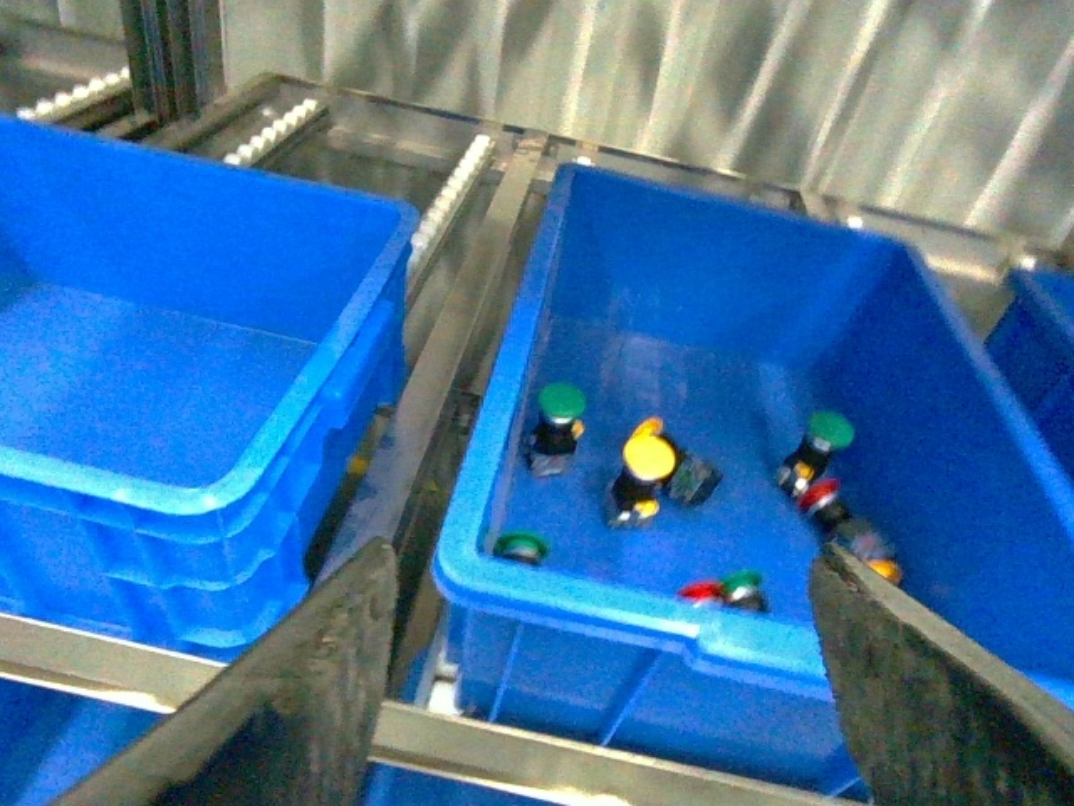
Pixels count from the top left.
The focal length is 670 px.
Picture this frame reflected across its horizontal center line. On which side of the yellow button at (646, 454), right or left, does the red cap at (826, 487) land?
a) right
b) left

a

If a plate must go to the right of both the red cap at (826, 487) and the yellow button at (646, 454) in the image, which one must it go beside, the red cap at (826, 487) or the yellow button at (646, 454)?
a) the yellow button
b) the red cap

b

